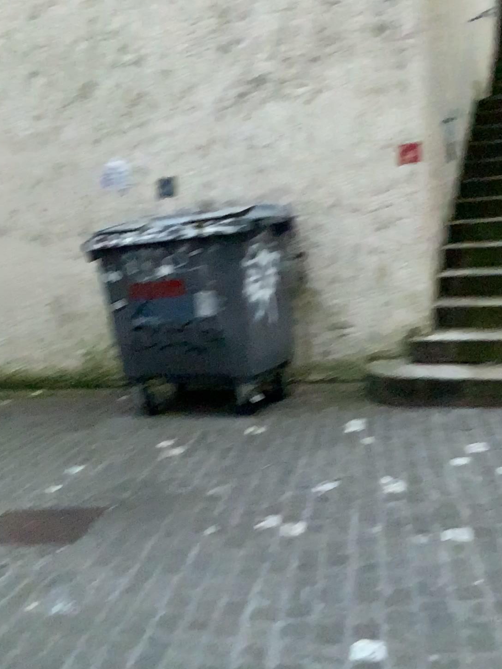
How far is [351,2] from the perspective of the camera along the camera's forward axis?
187 inches

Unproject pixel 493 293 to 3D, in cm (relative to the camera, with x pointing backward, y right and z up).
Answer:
(-493, 164, 27)

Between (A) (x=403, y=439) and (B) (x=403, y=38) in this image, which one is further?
(B) (x=403, y=38)

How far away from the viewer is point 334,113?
16.0 ft

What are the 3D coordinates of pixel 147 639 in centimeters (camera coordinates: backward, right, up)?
(-238, -33, -98)

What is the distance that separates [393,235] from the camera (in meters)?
4.81

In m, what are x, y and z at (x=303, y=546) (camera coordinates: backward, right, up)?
(-2.84, 0.20, -0.82)

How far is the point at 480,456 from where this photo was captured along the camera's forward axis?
11.5 ft

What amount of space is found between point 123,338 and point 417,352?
77.0 inches

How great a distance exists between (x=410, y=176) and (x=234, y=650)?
3339mm

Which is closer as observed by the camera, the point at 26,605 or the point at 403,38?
the point at 26,605

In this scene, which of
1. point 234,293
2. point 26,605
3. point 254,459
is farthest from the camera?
point 234,293

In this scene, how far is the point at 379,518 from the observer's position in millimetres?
3001

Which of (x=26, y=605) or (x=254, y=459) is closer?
(x=26, y=605)

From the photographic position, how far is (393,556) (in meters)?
2.70

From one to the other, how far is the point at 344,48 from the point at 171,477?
301 centimetres

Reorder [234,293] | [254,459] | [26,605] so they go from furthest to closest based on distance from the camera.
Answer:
[234,293]
[254,459]
[26,605]

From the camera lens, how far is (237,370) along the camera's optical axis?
459cm

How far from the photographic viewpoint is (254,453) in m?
3.92

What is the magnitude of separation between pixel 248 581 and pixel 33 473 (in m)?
1.79

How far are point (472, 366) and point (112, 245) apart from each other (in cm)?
244

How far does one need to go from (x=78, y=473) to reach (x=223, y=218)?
185 centimetres

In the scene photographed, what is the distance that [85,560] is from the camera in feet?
9.68
